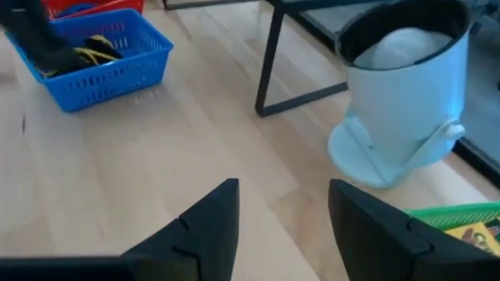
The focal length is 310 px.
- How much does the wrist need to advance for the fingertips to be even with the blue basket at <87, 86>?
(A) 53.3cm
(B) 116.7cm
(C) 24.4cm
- C
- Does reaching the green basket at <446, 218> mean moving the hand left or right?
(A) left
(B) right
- B
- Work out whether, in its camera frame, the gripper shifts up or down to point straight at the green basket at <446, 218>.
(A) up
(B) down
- B
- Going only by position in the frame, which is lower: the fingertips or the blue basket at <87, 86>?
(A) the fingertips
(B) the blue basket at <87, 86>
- A
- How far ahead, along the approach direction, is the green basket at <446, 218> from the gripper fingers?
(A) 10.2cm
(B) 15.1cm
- B
